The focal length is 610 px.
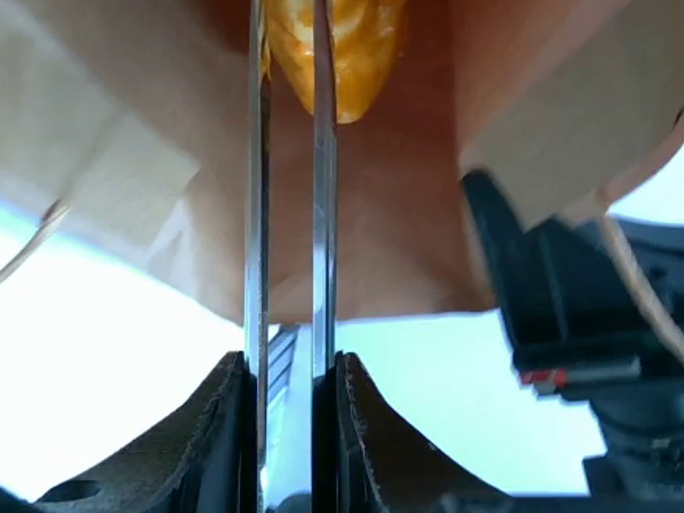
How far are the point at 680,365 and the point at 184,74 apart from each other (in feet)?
0.756

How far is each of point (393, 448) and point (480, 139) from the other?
18.1 centimetres

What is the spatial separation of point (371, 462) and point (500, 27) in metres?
0.211

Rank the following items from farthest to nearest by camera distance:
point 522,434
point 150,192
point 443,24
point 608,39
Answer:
point 522,434 > point 443,24 > point 150,192 > point 608,39

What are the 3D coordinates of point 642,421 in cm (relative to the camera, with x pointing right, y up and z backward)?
(13.3, -7.3, -26.8)

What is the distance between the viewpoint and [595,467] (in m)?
0.336

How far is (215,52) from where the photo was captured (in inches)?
10.61

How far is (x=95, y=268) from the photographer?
0.981 ft

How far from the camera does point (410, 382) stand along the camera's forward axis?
26.75 inches

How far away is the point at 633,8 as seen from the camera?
166 mm

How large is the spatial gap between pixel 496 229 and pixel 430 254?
6.4 cm

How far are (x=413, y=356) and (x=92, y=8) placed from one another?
53.2 centimetres

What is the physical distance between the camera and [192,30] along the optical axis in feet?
0.838

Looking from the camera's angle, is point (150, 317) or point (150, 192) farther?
point (150, 317)

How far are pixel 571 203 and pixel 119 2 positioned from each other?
0.175 m

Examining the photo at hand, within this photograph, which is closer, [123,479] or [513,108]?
[123,479]

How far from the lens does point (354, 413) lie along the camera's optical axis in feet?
0.344

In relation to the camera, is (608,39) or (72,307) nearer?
(608,39)

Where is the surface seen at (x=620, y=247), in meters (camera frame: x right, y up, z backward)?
(0.109, 0.004, -0.238)

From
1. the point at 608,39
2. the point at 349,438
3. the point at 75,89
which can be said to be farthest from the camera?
the point at 75,89

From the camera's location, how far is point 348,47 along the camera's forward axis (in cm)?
20.2

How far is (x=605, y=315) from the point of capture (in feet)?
0.836

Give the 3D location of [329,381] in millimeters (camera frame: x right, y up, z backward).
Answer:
(-3, -26, -127)
